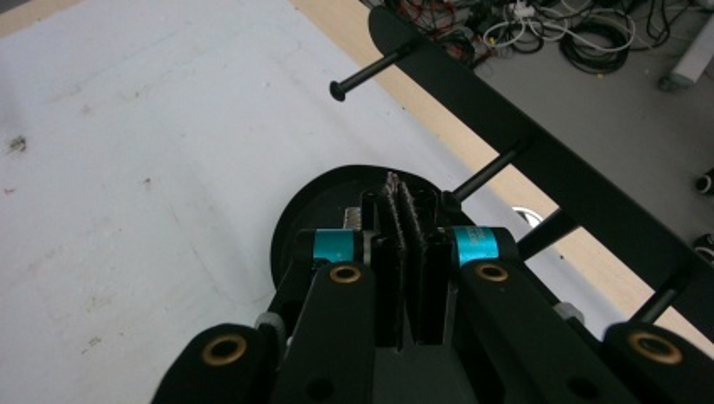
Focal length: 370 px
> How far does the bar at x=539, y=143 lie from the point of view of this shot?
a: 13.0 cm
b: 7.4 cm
a: 13.0 cm
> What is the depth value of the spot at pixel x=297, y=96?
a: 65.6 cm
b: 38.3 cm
b: 38.3 cm
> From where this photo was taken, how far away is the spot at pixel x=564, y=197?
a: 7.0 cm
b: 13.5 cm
b: 13.5 cm
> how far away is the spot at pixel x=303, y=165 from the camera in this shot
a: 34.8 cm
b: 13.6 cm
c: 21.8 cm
a: 34.8 cm
